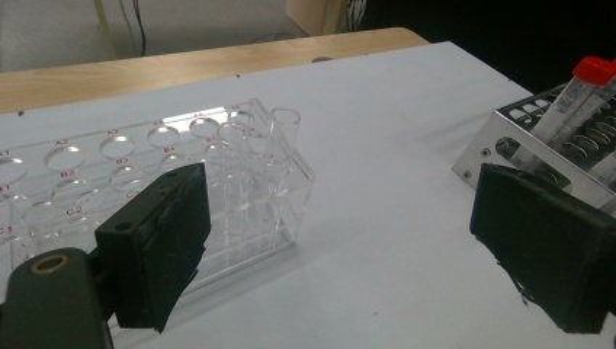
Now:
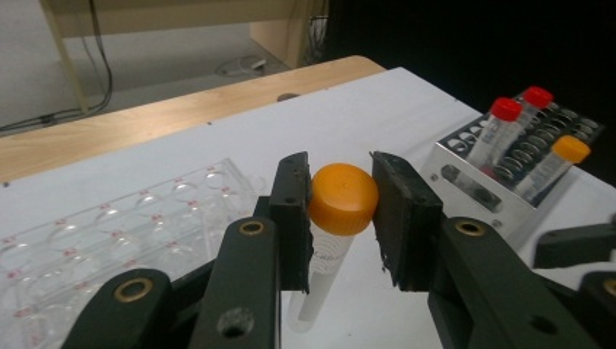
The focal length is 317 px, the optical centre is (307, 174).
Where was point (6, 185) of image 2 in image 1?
[20, 114]
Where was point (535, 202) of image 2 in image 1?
[614, 188]
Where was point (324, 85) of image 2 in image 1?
[363, 52]
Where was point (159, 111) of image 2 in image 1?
[186, 61]
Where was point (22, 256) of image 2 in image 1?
[14, 172]
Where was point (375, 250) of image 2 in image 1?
[410, 226]
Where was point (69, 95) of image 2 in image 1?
[103, 57]
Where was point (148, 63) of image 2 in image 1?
[183, 32]
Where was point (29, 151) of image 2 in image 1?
[50, 87]
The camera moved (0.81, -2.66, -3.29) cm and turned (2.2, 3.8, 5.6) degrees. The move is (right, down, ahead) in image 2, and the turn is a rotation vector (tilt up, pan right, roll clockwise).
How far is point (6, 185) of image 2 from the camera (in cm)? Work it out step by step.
Match in image 1: (20, 114)
Lens distortion: small
Without the rotation = (20, 114) rotated by (-2.2, -3.8, -5.6) degrees = (-23, 154)
Shift in y = 154 - 185 = -31 px
Pixels from centre = 154 - 174 = -20 px
Depth = (focal length * move down - pixels from centre * move ahead) / shift = (317 * (-2.66) - (-20) * (-3.29)) / (-31) = (-843.22 - 65.8) / (-31) = -909.02 / (-31) = 29.3 cm
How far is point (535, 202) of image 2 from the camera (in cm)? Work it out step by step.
Match in image 1: (614, 188)
Lens distortion: small
Without the rotation = (614, 188) rotated by (-2.2, -3.8, -5.6) degrees = (576, 172)
Shift in x = 576 - 535 = 41 px
Pixels from centre = 576 - 307 = 269 px
Depth = (focal length * move right - pixels from centre * move ahead) / shift = (317 * 0.81 - 269 * (-3.29)) / 41 = (256.77 - (-885.01)) / 41 = 1141.78 / 41 = 27.8 cm
